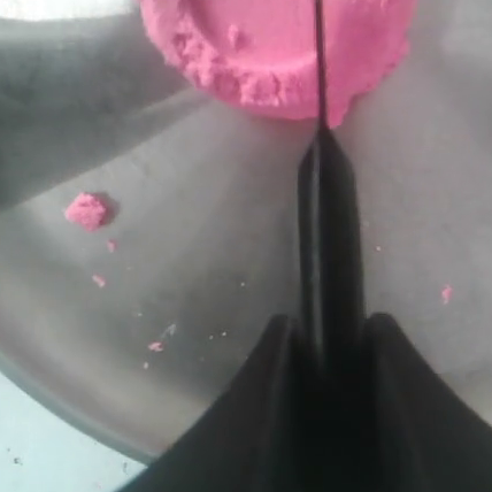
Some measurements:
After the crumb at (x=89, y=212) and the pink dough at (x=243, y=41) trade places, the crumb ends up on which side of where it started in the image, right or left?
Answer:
right
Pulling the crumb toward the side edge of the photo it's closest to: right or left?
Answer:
left
